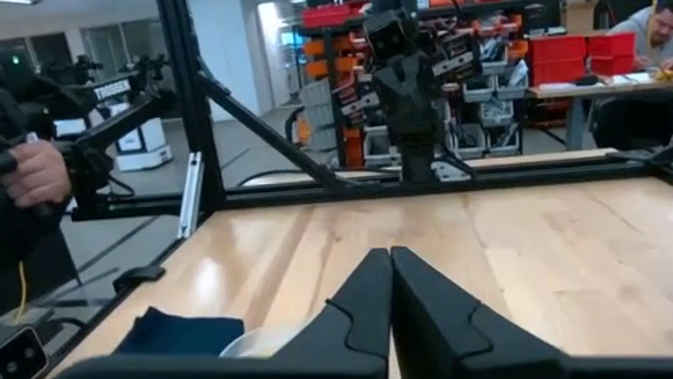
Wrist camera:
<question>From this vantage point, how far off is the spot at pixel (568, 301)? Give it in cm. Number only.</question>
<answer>39.6</answer>
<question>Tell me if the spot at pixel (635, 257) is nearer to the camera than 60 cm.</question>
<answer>Yes.</answer>
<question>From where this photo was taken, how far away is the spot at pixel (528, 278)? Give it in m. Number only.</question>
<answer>0.441</answer>
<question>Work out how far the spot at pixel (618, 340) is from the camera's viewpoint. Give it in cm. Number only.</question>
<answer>34.0</answer>
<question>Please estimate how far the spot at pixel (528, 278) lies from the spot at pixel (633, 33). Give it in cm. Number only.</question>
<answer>239.3</answer>
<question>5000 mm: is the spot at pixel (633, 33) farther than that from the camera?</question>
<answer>No.</answer>
